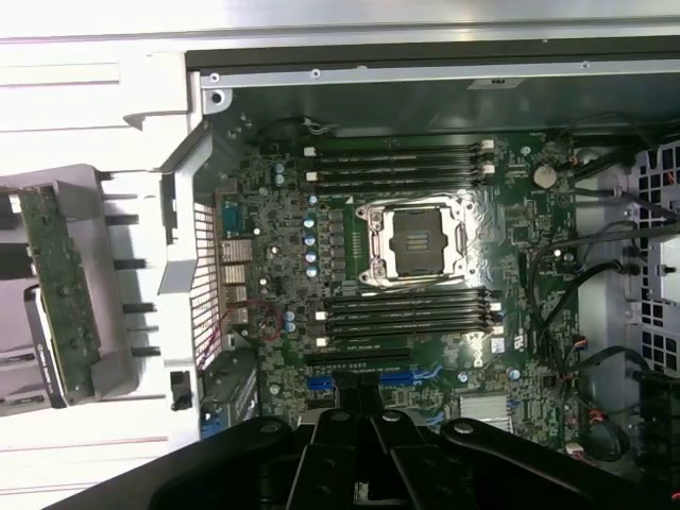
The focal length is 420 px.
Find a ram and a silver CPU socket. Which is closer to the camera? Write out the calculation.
Ram: at (58, 288), depth: about 30.8 cm
Silver CPU socket: at (418, 239), depth: about 36.1 cm
Compare the depths: 30.8 < 36.1
Closer to the camera: ram
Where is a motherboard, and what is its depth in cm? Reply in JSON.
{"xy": [277, 213], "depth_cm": 35.9}
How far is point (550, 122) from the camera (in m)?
0.344
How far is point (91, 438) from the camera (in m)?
0.376
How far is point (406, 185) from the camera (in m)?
0.359
